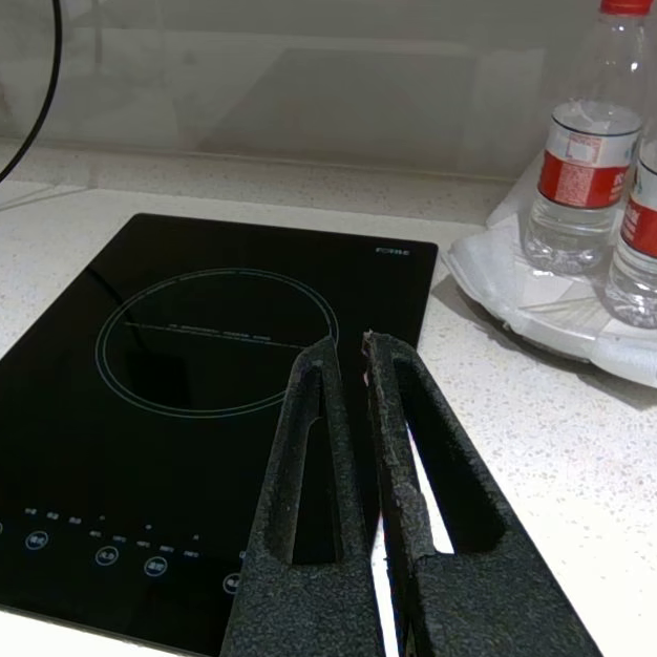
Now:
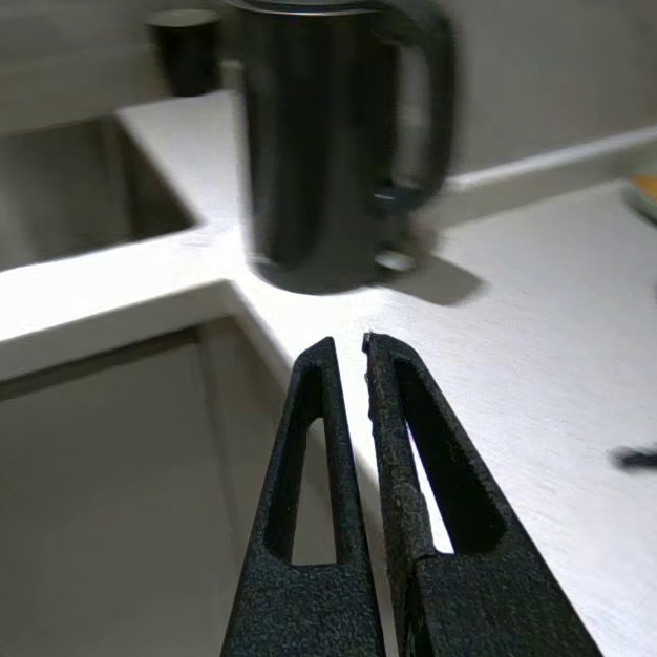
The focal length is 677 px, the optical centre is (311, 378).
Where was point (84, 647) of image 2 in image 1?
out of view
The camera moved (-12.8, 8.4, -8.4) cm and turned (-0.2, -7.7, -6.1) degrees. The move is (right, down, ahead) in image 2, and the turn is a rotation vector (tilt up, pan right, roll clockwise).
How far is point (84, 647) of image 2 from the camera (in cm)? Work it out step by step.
Same point in image 1: out of view, so can't triangulate
Depth ≈ 86.4 cm
